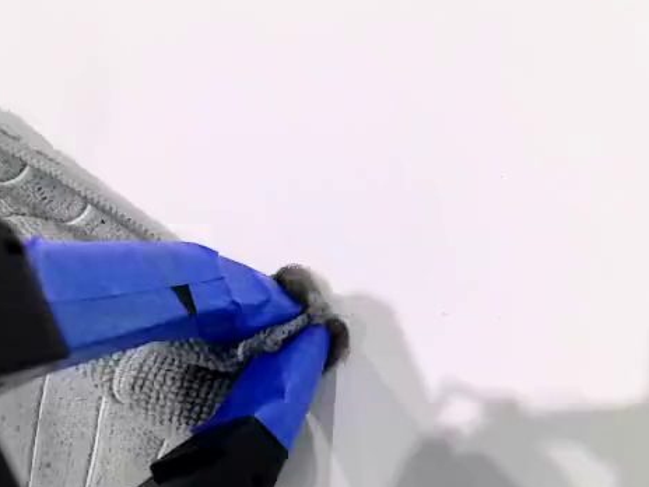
[request] Measure the surface at 344,111 to the surface at 441,335, straight line. (in m)
[reply] 0.052
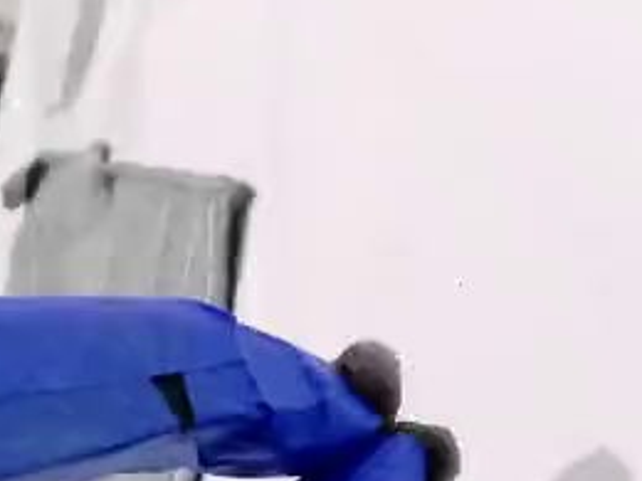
[request] Measure the surface at 616,94 to the surface at 201,82, straight line. (in m)
[reply] 0.192
